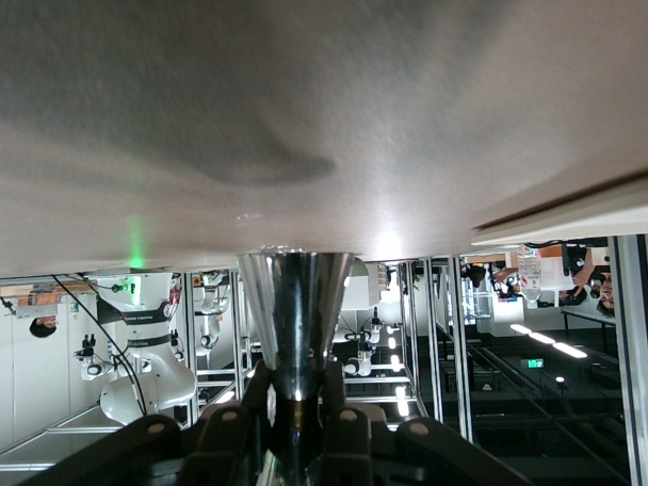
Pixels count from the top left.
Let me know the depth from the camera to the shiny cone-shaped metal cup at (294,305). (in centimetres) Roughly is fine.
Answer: about 13 centimetres
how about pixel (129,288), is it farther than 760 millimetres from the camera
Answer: yes
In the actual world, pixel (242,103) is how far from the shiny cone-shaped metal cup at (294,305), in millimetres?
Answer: about 67 millimetres
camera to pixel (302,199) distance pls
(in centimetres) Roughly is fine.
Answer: about 18 centimetres
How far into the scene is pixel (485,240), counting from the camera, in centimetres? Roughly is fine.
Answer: about 38 centimetres
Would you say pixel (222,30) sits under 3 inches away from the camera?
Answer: yes
